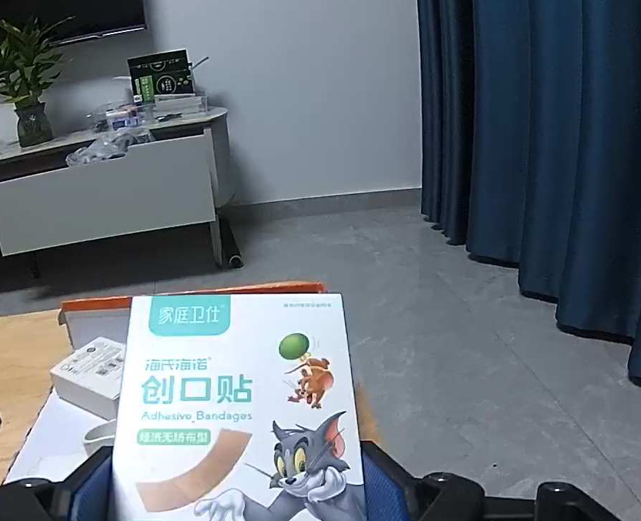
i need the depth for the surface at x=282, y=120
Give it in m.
1.78 m.
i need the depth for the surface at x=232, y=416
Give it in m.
0.13 m.
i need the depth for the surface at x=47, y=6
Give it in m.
1.38 m.
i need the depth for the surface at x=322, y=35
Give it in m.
1.68 m.
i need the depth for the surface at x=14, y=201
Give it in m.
1.21 m.
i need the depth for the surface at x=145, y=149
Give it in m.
1.27 m.
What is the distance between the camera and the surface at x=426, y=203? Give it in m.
1.84 m.
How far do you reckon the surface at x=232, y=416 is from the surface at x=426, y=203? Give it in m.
1.77 m.
